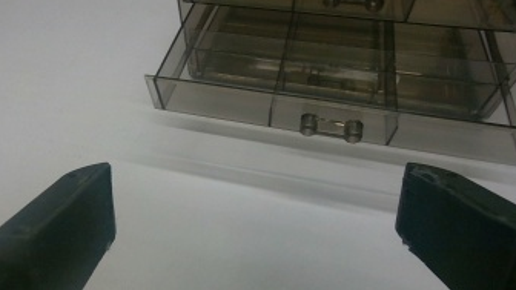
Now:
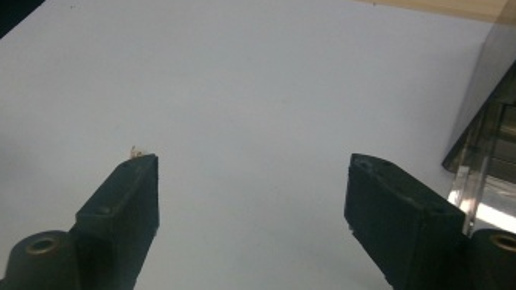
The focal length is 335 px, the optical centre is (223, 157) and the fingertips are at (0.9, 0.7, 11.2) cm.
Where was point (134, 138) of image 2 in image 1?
out of view
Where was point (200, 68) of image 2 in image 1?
[6, 39]
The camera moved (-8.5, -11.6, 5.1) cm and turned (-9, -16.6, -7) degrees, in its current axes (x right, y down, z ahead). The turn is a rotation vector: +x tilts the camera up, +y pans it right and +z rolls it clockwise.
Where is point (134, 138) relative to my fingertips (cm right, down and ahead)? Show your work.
Same point in image 1: out of view, so can't triangulate
Depth by eye ~ 29.5 cm
Right of the camera = (x - centre x) * depth / focal length = (134 - 223) * 29.5 / 335 = -7.8 cm
Down from the camera = (y - centre y) * depth / focal length = (138 - 157) * 29.5 / 335 = -1.7 cm
From the fingertips = (right, down, depth) - fingertips = (-7.8, -1.7, 29.5) - (0.9, 0.7, 11.2) = (-8.7, -2.4, 18.3) cm
Between the fingers? no
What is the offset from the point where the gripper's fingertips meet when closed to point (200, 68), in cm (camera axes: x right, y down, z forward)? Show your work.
Same point in image 1: (6, 39)
Lens distortion: small
Without the rotation = (6, 39) rotated by (9, 16.6, 7) degrees = (132, -24)
Shift in y = -24 - 68 = -92 px
Pixels from centre = -24 - 157 = -181 px
Depth = (focal length * move down - pixels from centre * move ahead) / shift = (335 * (-11.6) - (-181) * 5.1) / (-92) = (-3886 - (-923.1)) / (-92) = -2962.9 / (-92) = 32.2 cm
Right of the camera = (x - centre x) * depth / focal length = (200 - 223) * 32.2 / 335 = -2.2 cm
Down from the camera = (y - centre y) * depth / focal length = (68 - 157) * 32.2 / 335 = -8.6 cm
From the fingertips = (right, down, depth) - fingertips = (-2.2, -8.6, 32.2) - (0.9, 0.7, 11.2) = (-3.1, -9.3, 21.0) cm
Between the fingers? no
